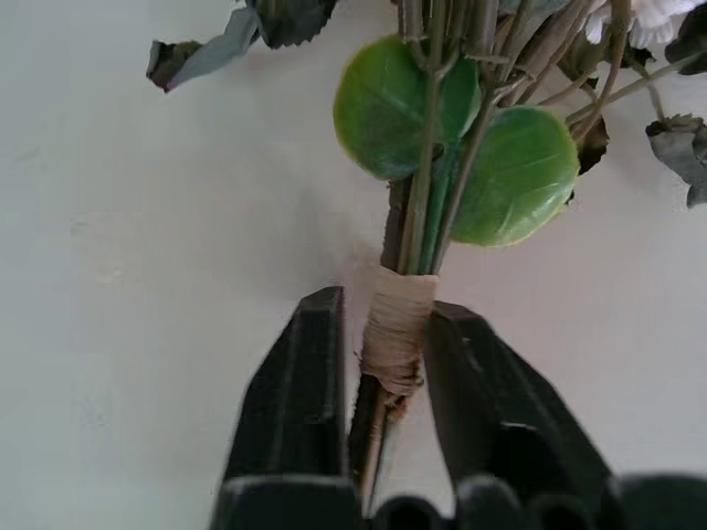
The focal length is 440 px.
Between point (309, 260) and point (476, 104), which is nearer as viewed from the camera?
point (476, 104)

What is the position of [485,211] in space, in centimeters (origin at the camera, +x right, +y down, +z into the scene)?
(3.0, -1.1, 9.4)

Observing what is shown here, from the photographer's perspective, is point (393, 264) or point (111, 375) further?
point (111, 375)

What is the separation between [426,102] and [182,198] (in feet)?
0.246

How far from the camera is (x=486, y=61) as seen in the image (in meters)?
0.088

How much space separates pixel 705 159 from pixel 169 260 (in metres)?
0.159

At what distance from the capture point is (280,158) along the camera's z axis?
0.413ft

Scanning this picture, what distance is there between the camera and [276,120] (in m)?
0.126

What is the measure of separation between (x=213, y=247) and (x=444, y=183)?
6.9 centimetres

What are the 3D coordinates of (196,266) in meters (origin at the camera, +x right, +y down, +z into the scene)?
(-0.043, 0.001, 0.124)

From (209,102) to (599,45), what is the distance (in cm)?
11.2

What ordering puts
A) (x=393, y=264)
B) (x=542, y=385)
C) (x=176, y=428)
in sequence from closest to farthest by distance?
(x=542, y=385) → (x=393, y=264) → (x=176, y=428)

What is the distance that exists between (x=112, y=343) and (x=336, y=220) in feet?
0.237

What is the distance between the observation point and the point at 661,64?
0.132 metres

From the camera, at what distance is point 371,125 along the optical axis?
90 millimetres

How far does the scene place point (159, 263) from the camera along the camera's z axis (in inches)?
4.88

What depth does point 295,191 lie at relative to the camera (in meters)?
0.126

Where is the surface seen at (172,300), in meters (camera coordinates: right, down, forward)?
(-0.050, 0.010, 0.123)

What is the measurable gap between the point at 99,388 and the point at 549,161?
129 millimetres

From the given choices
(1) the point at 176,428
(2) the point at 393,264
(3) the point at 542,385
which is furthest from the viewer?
(1) the point at 176,428

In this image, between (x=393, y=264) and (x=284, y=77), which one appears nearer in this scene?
(x=393, y=264)

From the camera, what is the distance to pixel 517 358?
7.8 centimetres

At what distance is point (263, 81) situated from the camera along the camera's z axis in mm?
125
